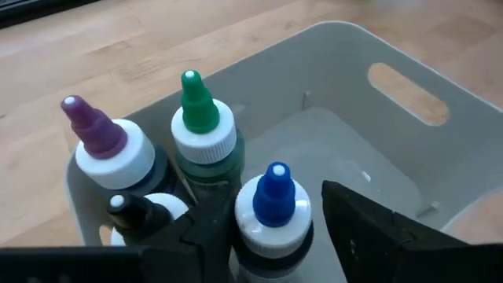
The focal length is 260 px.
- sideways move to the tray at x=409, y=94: right: 0.142 m
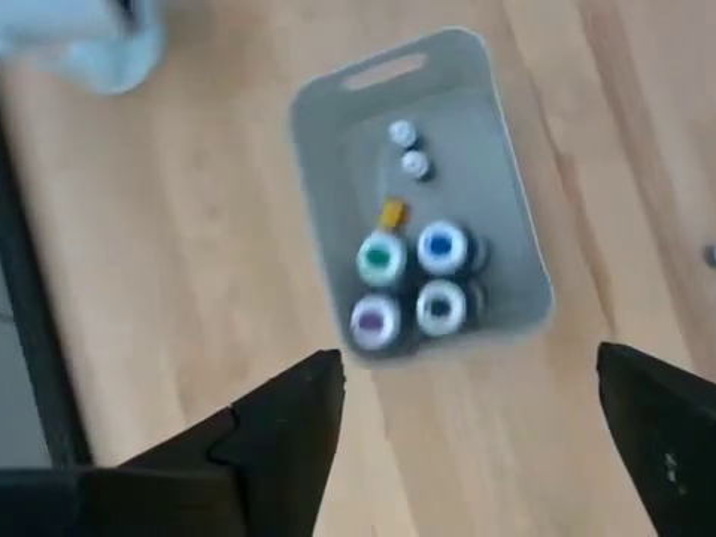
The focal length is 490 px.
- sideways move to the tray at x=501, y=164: right: 0.047 m
